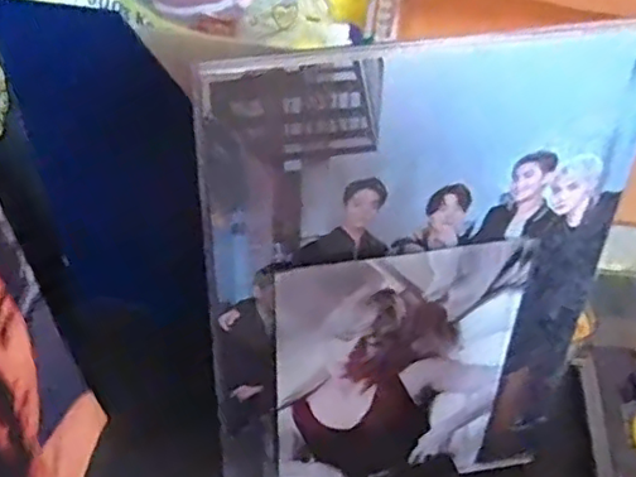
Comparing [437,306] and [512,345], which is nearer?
[437,306]

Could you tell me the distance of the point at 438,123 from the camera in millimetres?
384

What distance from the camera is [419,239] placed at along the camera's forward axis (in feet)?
1.396

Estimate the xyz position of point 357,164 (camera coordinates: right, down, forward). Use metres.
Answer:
(0.020, -0.038, 0.386)

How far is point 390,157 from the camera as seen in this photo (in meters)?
0.387

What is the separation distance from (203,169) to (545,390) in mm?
327

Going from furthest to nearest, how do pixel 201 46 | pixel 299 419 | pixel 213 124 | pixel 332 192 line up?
pixel 299 419 → pixel 201 46 → pixel 332 192 → pixel 213 124

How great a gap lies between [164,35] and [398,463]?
0.341m

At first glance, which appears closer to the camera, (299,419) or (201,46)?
(201,46)

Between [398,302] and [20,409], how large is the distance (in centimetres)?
24.6

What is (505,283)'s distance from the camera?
1.493ft

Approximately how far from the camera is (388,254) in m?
0.427

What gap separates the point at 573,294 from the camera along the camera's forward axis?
487 mm

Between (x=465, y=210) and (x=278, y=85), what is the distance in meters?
0.138

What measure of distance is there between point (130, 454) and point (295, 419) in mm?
371

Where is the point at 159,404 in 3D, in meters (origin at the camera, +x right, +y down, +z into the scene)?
(-0.177, 0.186, 0.787)

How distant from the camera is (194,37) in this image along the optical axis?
0.431 meters

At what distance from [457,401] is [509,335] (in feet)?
0.200

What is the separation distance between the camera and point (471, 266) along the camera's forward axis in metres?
0.439

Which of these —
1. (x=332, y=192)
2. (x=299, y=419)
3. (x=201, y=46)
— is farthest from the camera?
(x=299, y=419)

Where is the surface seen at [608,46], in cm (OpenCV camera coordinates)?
(14.1, -9.3, 37.6)

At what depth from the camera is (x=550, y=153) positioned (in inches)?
16.22

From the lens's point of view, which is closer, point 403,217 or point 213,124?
point 213,124
